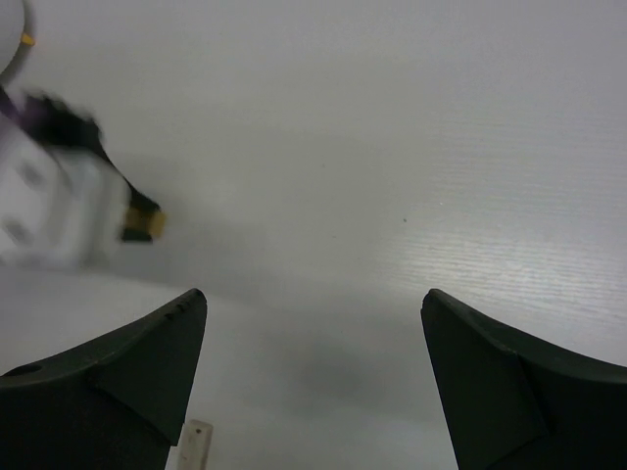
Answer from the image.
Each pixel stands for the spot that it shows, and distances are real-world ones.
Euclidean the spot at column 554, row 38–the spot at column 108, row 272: 41.1 centimetres
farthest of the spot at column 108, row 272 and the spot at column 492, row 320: the spot at column 108, row 272
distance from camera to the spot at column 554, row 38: 27.6 centimetres
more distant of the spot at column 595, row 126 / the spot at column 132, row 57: the spot at column 132, row 57
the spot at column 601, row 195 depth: 25.5 centimetres
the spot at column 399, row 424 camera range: 26.9 centimetres
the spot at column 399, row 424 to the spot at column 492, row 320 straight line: 19.6 centimetres
